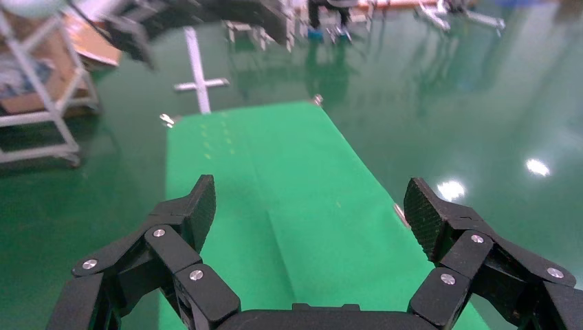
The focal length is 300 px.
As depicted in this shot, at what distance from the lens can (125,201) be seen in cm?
155.9

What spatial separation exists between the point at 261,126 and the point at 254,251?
51.9cm

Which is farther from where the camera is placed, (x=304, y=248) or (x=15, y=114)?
(x=15, y=114)

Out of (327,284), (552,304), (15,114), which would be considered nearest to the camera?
(552,304)

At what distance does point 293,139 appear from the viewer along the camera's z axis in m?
1.013

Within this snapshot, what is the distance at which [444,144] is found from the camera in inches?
75.43

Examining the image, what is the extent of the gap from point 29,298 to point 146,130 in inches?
45.82

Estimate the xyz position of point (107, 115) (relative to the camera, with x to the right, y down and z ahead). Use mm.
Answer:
(-1385, -392, 2217)

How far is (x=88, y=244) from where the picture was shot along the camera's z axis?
4.487 feet

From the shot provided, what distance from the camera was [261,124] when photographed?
3.588 feet

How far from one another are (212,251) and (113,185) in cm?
125.2

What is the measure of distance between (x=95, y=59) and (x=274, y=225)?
2.858 meters

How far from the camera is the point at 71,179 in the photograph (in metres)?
1.707

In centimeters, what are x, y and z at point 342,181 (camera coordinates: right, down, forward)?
(13.9, 3.6, 85.0)

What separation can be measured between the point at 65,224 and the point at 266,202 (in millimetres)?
1249

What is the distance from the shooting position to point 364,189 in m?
0.824

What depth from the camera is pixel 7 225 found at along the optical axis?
1.475 metres

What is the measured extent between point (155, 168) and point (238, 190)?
1.110 metres

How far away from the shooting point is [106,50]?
9.366 ft

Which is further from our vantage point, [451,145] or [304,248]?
[451,145]

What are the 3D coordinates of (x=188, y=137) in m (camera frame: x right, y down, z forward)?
(-0.374, -0.108, 1.062)

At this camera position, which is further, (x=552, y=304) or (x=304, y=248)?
(x=304, y=248)

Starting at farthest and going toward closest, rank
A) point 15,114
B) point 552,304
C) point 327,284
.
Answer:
point 15,114, point 327,284, point 552,304
